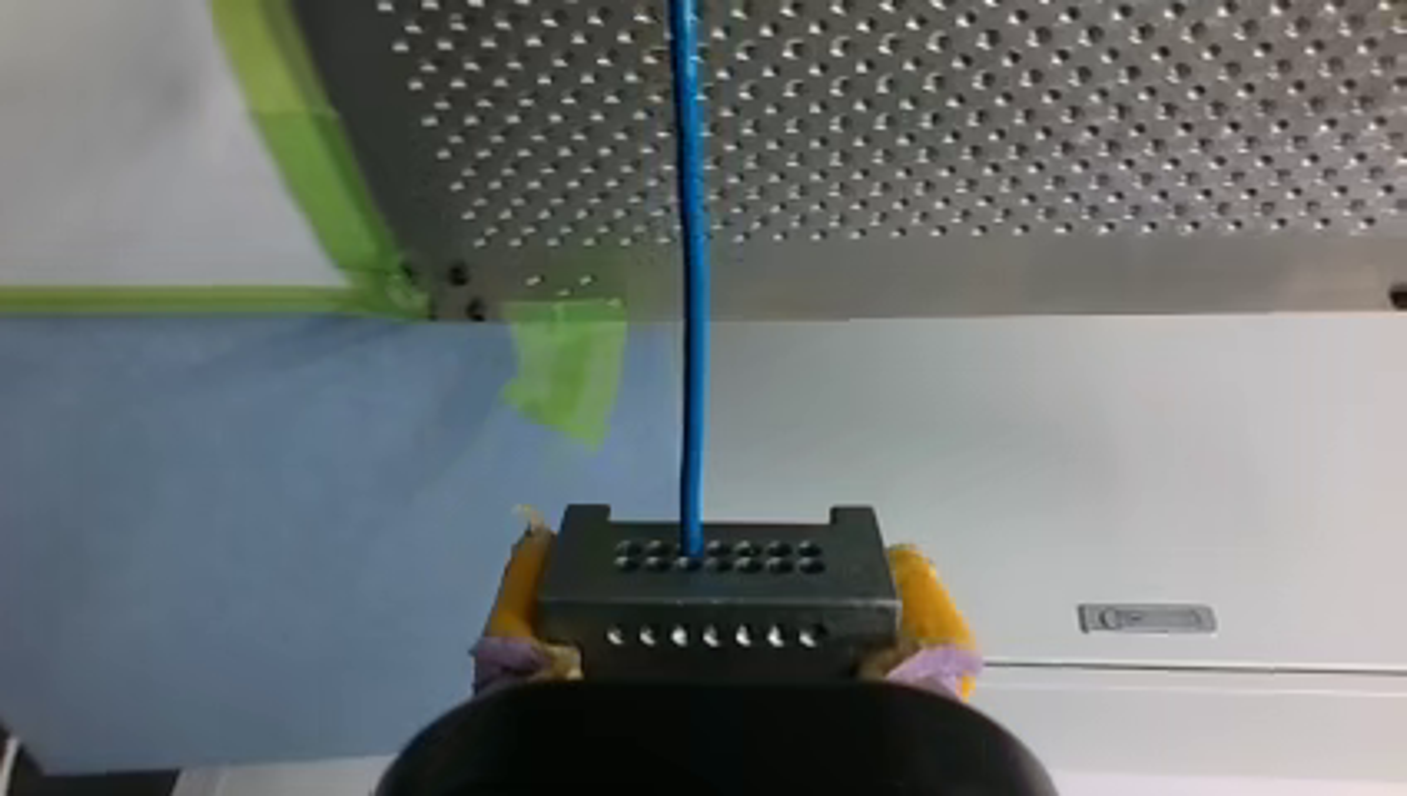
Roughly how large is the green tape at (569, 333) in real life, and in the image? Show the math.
Actual span ≈ 7.6 cm
Edge pixels: (565, 303), (565, 432)
Span in the image = 432 − 303 = 129 px
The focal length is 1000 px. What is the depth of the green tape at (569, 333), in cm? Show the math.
Depth = focal length × actual span ÷ span in the image = 1000 × 7.6 ÷ 129 = 58.9 cm
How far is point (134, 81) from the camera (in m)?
0.472
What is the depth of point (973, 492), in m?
0.853
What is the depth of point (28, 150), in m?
0.517
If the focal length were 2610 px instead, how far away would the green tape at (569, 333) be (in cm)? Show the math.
Depth = focal length × actual span ÷ span in the image = 2610 × 7.6 ÷ 129 = 153.8 cm
